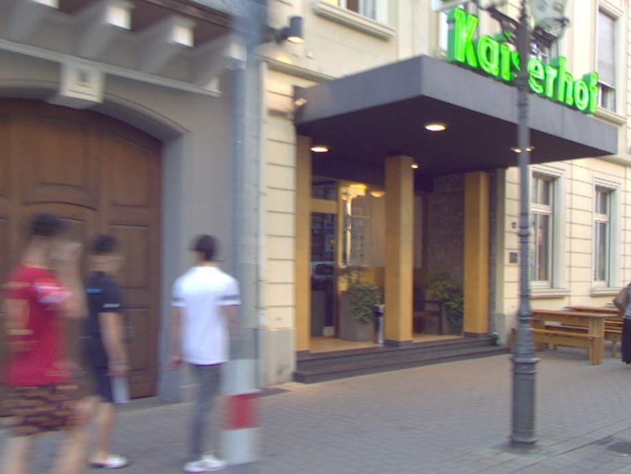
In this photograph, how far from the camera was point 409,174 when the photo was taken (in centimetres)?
1327

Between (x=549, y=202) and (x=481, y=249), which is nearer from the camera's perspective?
(x=481, y=249)

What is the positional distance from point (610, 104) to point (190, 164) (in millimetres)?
12134

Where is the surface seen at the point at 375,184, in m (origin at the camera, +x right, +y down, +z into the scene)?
(1.06, -0.91, 12.48)

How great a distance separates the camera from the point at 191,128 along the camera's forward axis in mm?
7828

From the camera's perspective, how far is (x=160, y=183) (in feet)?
26.3

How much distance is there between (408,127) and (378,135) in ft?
1.83

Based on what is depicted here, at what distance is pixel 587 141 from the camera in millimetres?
10925

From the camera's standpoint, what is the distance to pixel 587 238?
1510 centimetres

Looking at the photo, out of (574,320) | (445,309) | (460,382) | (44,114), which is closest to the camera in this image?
(44,114)

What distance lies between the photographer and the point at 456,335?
12315mm

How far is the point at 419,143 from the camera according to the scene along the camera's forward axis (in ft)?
35.2

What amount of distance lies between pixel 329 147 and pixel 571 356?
214 inches

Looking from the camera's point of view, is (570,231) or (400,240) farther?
(570,231)

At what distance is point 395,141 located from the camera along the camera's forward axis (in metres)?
10.7

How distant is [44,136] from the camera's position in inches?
273

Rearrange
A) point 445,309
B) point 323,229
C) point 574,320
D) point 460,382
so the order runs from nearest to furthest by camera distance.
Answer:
point 460,382
point 323,229
point 445,309
point 574,320

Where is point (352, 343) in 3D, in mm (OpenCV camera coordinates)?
(568, 1620, 10635)

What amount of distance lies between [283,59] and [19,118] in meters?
5.80

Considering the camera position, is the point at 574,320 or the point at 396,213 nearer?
the point at 396,213

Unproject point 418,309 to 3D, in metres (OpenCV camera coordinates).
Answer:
(1.84, 1.26, 12.33)

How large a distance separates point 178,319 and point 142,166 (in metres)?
3.16

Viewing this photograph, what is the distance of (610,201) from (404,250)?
800cm
